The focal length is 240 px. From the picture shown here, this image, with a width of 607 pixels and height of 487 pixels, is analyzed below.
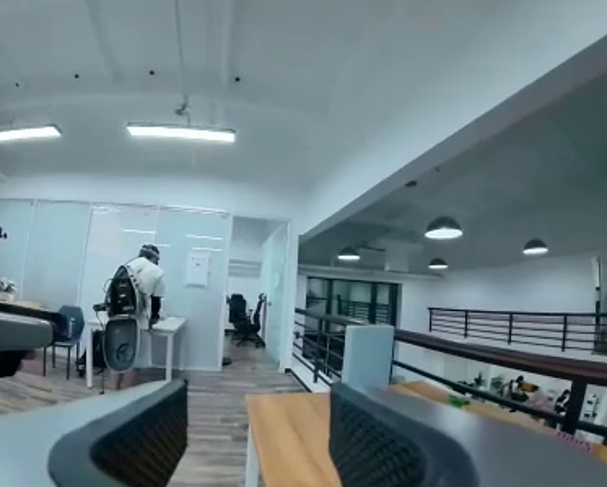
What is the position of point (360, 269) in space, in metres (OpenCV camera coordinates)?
(1.461, 0.655, 6.290)

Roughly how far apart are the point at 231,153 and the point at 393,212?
390.6 centimetres

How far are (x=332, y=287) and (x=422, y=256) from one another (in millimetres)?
2611

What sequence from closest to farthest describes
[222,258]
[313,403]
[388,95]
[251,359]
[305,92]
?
1. [313,403]
2. [388,95]
3. [305,92]
4. [222,258]
5. [251,359]

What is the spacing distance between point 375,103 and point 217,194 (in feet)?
7.983

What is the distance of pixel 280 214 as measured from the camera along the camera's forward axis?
373.7 centimetres

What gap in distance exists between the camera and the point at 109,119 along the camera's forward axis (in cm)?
270.1

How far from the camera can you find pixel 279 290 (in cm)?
396.4

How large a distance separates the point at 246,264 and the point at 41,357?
14.944ft

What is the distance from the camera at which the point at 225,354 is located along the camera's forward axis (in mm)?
4022

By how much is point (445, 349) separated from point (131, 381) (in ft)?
7.921

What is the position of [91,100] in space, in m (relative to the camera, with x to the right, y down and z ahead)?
(-2.705, -2.001, 2.315)

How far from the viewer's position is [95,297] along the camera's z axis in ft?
8.709

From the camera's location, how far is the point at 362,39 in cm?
213.2

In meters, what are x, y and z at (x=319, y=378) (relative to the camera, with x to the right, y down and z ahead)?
(0.243, 1.680, 2.847)

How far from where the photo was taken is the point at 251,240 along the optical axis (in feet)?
18.475

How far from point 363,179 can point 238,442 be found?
96.80 inches

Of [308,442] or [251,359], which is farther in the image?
[251,359]

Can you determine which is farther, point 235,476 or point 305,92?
point 305,92

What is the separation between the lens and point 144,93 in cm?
238.1

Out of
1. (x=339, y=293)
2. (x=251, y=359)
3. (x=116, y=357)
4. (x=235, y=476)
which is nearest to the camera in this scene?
(x=235, y=476)

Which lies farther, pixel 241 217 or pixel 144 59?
pixel 241 217

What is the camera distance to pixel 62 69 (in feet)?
6.049
